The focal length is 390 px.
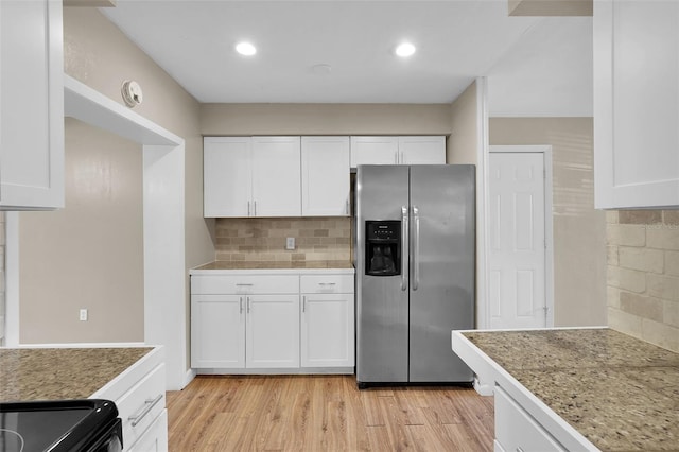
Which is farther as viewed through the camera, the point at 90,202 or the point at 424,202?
the point at 90,202

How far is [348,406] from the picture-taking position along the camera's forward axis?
2.84 m

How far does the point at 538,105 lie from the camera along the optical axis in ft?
12.0

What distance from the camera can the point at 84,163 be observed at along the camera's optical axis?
378cm

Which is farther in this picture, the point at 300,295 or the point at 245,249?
the point at 245,249

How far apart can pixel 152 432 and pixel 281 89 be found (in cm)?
266

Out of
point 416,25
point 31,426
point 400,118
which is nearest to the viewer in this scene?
point 31,426

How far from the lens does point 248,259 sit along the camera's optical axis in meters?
4.01

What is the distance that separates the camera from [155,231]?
10.1 feet

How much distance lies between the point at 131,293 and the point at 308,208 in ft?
6.31

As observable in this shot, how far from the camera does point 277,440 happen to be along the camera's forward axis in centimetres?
240

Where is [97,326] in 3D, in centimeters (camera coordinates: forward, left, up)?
(381, 235, -97)

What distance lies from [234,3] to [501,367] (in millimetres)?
2053

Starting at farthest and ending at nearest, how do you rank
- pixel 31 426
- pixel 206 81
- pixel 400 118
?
pixel 400 118
pixel 206 81
pixel 31 426

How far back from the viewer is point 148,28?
2.25 meters

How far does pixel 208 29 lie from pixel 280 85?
0.95m

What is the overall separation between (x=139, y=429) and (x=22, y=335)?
3.41m

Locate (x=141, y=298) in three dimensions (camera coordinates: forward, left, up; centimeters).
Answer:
(386, 194, -71)

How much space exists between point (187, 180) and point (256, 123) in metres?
0.86

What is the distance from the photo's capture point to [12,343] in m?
1.67

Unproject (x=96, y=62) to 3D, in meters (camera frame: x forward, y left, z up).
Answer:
(2.05, 1.27, 0.85)

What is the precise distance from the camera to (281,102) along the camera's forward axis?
3623mm

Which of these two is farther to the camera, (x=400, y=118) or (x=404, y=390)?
(x=400, y=118)
